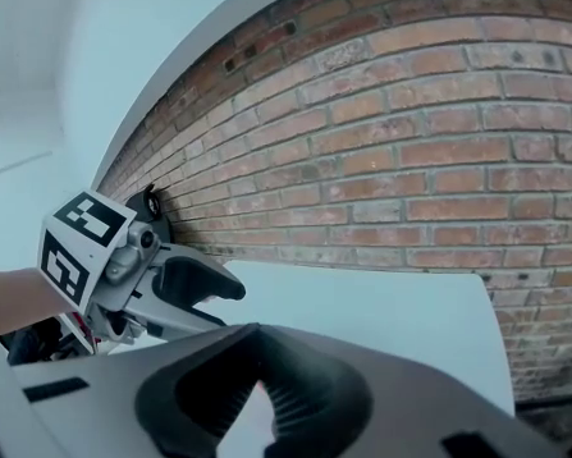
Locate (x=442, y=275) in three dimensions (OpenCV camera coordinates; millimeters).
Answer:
(363, 105, 380)

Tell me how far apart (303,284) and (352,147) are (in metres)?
0.357

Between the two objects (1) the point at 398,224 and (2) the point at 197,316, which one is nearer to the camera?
(2) the point at 197,316

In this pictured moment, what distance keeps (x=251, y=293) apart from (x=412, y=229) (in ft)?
1.449

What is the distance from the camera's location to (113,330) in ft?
0.406

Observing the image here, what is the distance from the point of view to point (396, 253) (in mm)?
435

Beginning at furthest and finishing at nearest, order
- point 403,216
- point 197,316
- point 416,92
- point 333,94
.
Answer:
1. point 403,216
2. point 333,94
3. point 416,92
4. point 197,316

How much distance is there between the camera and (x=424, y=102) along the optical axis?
0.953ft

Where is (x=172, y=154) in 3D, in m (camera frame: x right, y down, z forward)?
(-0.453, -0.306, 0.674)

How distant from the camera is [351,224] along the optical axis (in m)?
0.463

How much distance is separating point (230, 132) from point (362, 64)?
377 millimetres

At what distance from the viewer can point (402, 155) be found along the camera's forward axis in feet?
1.153

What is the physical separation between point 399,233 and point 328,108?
12.58 inches

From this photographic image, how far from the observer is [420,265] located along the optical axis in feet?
1.357

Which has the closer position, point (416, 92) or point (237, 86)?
point (416, 92)

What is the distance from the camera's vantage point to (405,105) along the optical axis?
1.016 feet

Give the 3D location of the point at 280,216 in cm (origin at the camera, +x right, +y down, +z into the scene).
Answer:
(-1.5, -3.5, 55.4)

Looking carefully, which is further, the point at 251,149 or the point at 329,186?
the point at 251,149

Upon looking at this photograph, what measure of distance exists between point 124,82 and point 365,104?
2.458 feet

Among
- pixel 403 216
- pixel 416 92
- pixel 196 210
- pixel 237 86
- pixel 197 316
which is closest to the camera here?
pixel 197 316

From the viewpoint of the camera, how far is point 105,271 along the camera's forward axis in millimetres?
120

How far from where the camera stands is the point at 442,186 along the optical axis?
0.334 meters

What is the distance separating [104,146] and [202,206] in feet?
2.198
